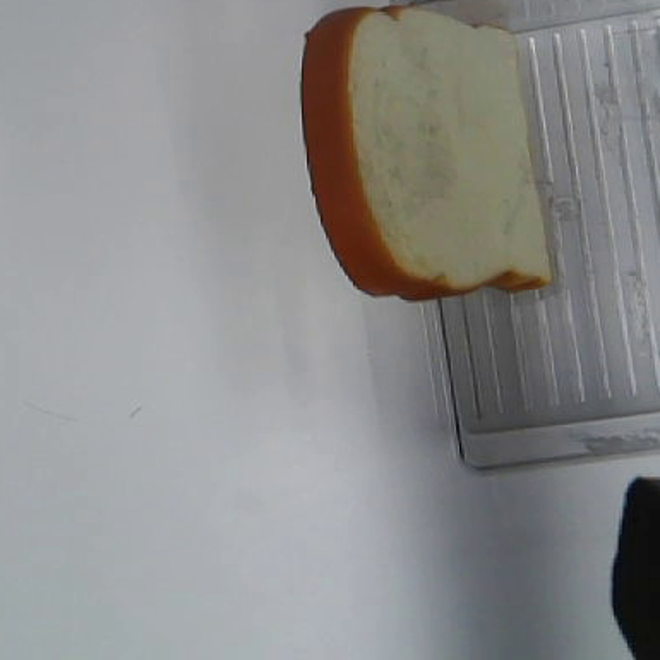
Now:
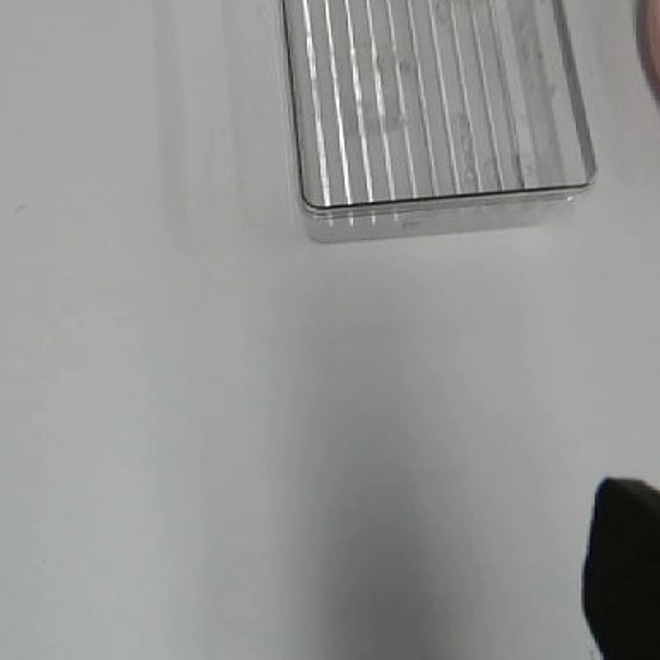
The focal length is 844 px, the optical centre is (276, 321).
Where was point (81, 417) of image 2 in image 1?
[233, 646]
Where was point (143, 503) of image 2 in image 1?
out of view
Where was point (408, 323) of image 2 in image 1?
[574, 531]
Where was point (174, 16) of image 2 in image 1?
[282, 164]
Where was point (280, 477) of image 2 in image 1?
out of view
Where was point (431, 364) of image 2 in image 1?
[600, 577]
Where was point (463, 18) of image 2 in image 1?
[638, 138]
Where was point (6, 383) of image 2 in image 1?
[152, 613]
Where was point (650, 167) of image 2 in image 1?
out of view
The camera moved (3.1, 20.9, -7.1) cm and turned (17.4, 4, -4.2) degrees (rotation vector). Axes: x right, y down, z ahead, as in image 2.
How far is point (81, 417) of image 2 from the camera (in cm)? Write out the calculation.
Same point in image 1: (233, 646)
Lens distortion: small
With the camera's turn undone = (233, 646) rotated by (-17.4, -4, 4.2) degrees = (120, 988)
Shift in y = 988 - 417 = 571 px
Pixels from centre = 988 - 321 = 667 px
Depth = (focal length * move down - pixels from centre * move ahead) / shift = (844 * 20.9 - 667 * (-7.1)) / 571 = (17639.6 - (-4735.7)) / 571 = 22375.3 / 571 = 39.2 cm
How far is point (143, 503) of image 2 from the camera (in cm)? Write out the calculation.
Same point in image 1: out of view, so can't triangulate
Depth by eye ≈ 38.1 cm
